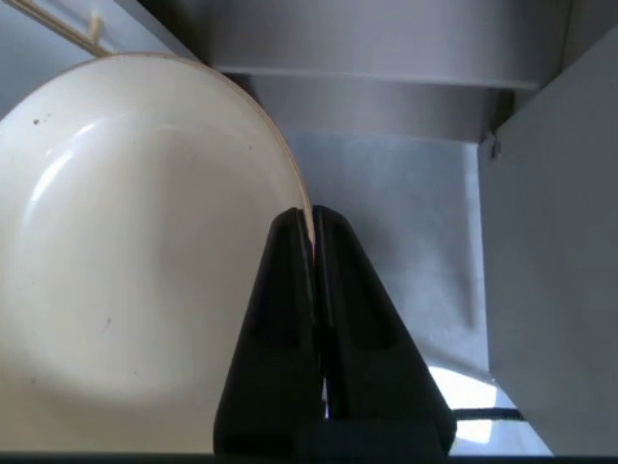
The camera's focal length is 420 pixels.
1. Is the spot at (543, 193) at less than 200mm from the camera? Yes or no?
no
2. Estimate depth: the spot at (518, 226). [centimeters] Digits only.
59.1
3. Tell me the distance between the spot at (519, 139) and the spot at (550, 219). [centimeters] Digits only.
14.0
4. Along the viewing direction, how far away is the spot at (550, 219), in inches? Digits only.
19.1
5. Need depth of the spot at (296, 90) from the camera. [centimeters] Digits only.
84.4
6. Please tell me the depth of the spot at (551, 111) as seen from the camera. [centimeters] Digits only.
47.3
